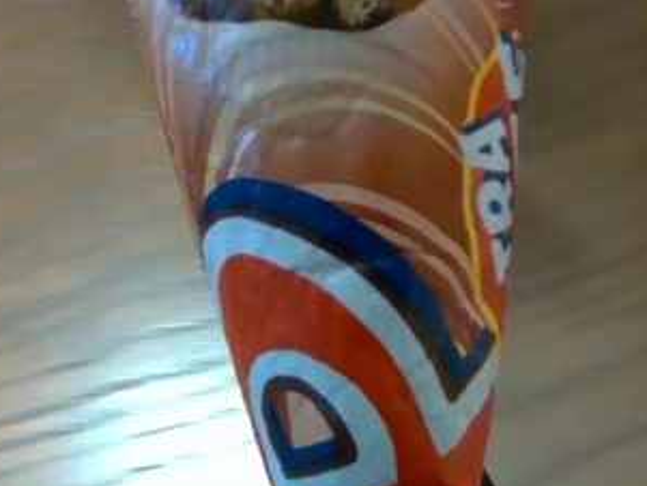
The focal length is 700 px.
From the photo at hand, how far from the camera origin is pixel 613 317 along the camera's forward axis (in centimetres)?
14.7

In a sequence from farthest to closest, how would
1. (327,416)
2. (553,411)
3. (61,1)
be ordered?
1. (553,411)
2. (61,1)
3. (327,416)

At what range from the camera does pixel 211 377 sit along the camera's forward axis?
15.1 centimetres

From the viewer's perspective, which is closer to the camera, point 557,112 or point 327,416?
point 327,416

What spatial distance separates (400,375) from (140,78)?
9.4 centimetres

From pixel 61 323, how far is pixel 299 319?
101 mm

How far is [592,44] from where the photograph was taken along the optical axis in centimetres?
13.2

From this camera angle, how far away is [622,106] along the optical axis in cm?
13.5

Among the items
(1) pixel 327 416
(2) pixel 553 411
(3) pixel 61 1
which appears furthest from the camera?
(2) pixel 553 411

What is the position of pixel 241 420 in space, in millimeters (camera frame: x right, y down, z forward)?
(-17, 38, 154)

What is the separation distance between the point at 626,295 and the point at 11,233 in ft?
0.418

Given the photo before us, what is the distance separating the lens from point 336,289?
60mm

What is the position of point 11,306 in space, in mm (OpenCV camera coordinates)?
(-63, 13, 147)

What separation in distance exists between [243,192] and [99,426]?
0.360ft

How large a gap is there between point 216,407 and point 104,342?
1.06 inches

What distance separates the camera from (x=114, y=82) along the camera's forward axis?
0.135m

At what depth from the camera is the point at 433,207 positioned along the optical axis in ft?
0.198

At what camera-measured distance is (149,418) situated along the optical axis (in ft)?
0.502

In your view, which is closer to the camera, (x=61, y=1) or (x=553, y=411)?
(x=61, y=1)

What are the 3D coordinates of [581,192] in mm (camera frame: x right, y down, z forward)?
(53, -10, 140)

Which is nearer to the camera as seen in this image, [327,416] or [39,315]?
[327,416]

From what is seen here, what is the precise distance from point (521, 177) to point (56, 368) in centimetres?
10.4

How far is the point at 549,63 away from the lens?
0.133m
